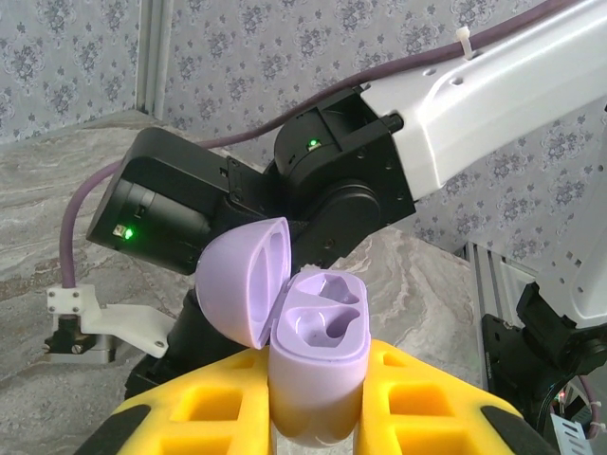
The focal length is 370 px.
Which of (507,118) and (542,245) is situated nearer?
(507,118)

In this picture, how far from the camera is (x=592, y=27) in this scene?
18.1 centimetres

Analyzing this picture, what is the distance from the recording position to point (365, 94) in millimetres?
210

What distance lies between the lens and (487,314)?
547 mm

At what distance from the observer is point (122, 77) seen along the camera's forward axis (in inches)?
28.43

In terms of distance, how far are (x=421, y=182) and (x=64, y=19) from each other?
0.637m

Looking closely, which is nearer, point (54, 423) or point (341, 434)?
point (341, 434)

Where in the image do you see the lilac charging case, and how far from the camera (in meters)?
(318, 365), 0.066 meters

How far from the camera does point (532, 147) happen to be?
62.8 cm

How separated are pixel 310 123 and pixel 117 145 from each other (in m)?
0.523

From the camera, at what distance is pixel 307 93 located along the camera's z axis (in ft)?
2.307

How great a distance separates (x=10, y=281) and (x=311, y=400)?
1.356 feet

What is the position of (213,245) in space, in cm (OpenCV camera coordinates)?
(-2.0, 0.4, 7.9)

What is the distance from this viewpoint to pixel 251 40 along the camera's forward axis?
2.265ft

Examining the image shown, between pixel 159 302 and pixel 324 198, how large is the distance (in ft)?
0.931

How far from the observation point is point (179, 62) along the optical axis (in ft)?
2.474

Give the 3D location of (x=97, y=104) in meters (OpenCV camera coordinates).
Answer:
(-0.394, -0.231, 0.689)

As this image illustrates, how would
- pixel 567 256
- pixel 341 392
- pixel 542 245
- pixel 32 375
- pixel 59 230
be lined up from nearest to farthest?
1. pixel 341 392
2. pixel 32 375
3. pixel 567 256
4. pixel 59 230
5. pixel 542 245
